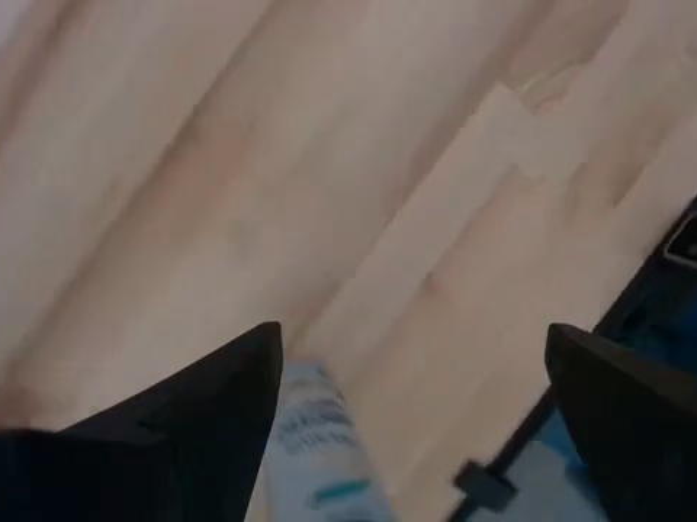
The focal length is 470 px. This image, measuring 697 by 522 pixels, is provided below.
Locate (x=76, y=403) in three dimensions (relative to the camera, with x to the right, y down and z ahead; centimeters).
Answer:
(-17.2, 9.1, 30.7)

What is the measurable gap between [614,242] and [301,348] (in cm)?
25.8

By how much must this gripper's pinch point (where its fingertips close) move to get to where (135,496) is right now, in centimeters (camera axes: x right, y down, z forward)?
(-4.2, 0.6, -5.5)

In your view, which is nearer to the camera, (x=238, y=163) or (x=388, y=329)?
(x=238, y=163)

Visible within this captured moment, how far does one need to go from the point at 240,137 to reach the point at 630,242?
30.8 centimetres

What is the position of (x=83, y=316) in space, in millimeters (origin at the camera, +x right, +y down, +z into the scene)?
(-161, 34, 297)

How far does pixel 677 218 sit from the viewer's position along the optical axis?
1.202ft

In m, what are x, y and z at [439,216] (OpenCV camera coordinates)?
(0.064, -0.031, 0.327)

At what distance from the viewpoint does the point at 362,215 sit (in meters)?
0.317

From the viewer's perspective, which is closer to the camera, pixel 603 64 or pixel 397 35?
pixel 397 35

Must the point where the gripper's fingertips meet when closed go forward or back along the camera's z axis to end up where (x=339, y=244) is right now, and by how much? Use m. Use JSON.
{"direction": "forward", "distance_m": 0.210}

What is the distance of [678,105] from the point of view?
1.129 feet

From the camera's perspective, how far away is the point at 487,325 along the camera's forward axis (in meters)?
0.354

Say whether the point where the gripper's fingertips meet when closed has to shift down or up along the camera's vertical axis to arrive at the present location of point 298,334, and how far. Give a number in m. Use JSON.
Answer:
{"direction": "down", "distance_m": 0.030}

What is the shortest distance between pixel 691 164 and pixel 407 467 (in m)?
0.334

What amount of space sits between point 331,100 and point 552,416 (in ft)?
1.014

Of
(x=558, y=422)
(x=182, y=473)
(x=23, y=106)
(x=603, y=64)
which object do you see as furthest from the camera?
(x=558, y=422)

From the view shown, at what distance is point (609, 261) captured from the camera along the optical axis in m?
0.362

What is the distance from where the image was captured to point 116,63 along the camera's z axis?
27.2cm

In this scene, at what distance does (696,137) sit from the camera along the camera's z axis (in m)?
0.353

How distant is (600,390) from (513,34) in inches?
11.61

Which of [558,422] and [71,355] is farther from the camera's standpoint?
[558,422]

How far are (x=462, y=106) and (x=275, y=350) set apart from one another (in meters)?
0.263

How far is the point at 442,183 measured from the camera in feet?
1.058

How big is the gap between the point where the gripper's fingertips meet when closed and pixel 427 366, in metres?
0.253

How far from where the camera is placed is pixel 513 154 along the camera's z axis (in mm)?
327

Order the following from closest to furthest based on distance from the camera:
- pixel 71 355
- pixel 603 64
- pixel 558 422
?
1. pixel 71 355
2. pixel 603 64
3. pixel 558 422
